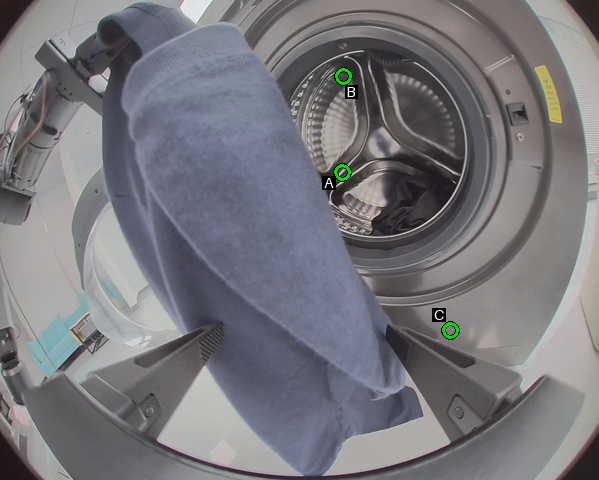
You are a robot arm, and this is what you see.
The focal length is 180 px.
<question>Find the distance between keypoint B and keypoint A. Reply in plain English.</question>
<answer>It's about 0.263m.</answer>
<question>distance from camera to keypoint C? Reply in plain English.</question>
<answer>Close to 0.217m.</answer>
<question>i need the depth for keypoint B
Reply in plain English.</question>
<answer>Its depth is about 0.338m.</answer>
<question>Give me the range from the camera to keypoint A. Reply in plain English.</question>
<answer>It's about 0.486m away.</answer>
